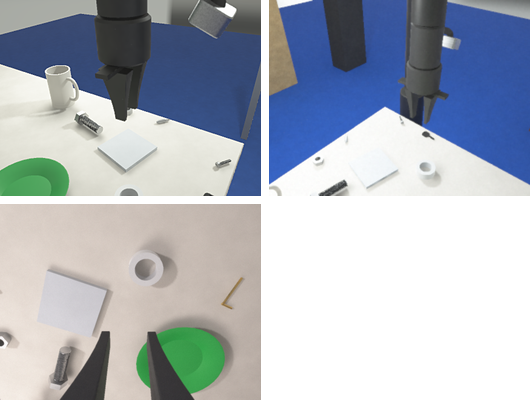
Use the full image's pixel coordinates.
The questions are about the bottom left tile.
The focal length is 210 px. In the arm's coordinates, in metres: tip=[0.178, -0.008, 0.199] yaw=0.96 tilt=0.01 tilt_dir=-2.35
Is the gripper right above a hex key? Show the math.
Hex key: at (230, 294)
Where the gripper would land: (130, 276)
Error right in the picture ≈ 0.157 m
Error up in the picture ≈ -0.033 m
Picture right, in the arm's axes = (cos(yaw), sin(yaw)) = (cos(0.96), sin(0.96)) = (0.574, 0.819)
Picture up, in the arm's axes = (-sin(yaw), cos(yaw)) = (-0.819, 0.574)
Move = error right · picture right + error up · picture up = 0.157 · (0.574, 0.819) + (-0.033) · (-0.819, 0.574) = (0.117, 0.110) m
New position = tip + move = (0.178, -0.008) + (0.117, 0.110) = (0.295, 0.102) m
Length of the move = √(0.117² + 0.110²) = 0.161 m
Lined up (within 0.02 m)? 0.161 ≥ 0.02, so no
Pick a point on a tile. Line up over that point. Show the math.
Tile: at (70, 303)
Where the gripper would land: (130, 276)
Error right in the picture ≈ -0.095 m
Error up in the picture ≈ -0.052 m
Picture right, in the arm's axes = (cos(yaw), sin(yaw)) = (cos(0.96), sin(0.96)) = (0.574, 0.819)
Picture up, in the arm's axes = (-sin(yaw), cos(yaw)) = (-0.819, 0.574)
Move = error right · picture right + error up · picture up = -0.095 · (0.574, 0.819) + (-0.052) · (-0.819, 0.574) = (-0.012, -0.108) m
New position = tip + move = (0.178, -0.008) + (-0.012, -0.108) = (0.166, -0.116) m
Length of the move = √((-0.012)² + (-0.108)²) = 0.109 m
Lined up to begin with (within 0.02 m)? 0.109 ≥ 0.02, so no
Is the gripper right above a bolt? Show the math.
Bolt: at (59, 375)
Where the gripper would land: (130, 276)
Error right in the picture ≈ -0.126 m
Error up in the picture ≈ -0.187 m
Picture right, in the arm's axes = (cos(yaw), sin(yaw)) = (cos(0.96), sin(0.96)) = (0.574, 0.819)
Picture up, in the arm's axes = (-sin(yaw), cos(yaw)) = (-0.819, 0.574)
Move = error right · picture right + error up · picture up = -0.126 · (0.574, 0.819) + (-0.187) · (-0.819, 0.574) = (0.081, -0.211) m
New position = tip + move = (0.178, -0.008) + (0.081, -0.211) = (0.259, -0.219) m
Length of the move = √(0.081² + (-0.211)²) = 0.226 m
Lined up (within 0.02 m)? 0.226 ≥ 0.02, so no
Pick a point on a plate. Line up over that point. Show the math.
Plate: at (187, 357)
Where the gripper would land: (130, 276)
Error right in the picture ≈ 0.107 m
Error up in the picture ≈ -0.160 m
Picture right, in the arm's axes = (cos(yaw), sin(yaw)) = (cos(0.96), sin(0.96)) = (0.574, 0.819)
Picture up, in the arm's axes = (-sin(yaw), cos(yaw)) = (-0.819, 0.574)
Move = error right · picture right + error up · picture up = 0.107 · (0.574, 0.819) + (-0.160) · (-0.819, 0.574) = (0.192, -0.004) m
New position = tip + move = (0.178, -0.008) + (0.192, -0.004) = (0.370, -0.012) m
Length of the move = √(0.192² + (-0.004)²) = 0.192 m
Lined up to begin with (within 0.02 m)? 0.192 ≥ 0.02, so no
